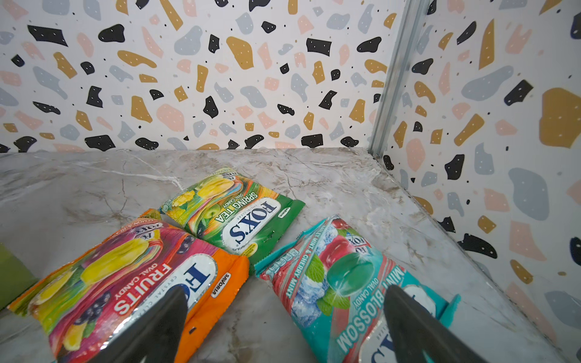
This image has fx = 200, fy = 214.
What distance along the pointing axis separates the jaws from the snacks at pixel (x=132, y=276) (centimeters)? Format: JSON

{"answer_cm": 6.0}

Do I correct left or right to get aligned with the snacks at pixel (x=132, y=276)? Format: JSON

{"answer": "left"}

